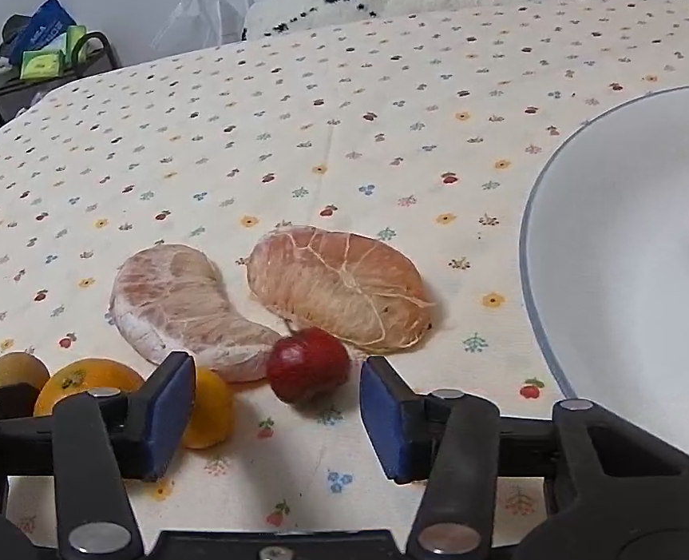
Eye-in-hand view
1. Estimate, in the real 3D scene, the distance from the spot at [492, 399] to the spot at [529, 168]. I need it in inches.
4.9
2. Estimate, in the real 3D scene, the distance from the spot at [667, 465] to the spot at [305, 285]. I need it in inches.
5.8
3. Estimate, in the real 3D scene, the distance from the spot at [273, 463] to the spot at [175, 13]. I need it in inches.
59.6
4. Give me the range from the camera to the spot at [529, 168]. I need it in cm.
25.5
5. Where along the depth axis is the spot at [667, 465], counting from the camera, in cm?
7.4
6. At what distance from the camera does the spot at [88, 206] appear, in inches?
12.2
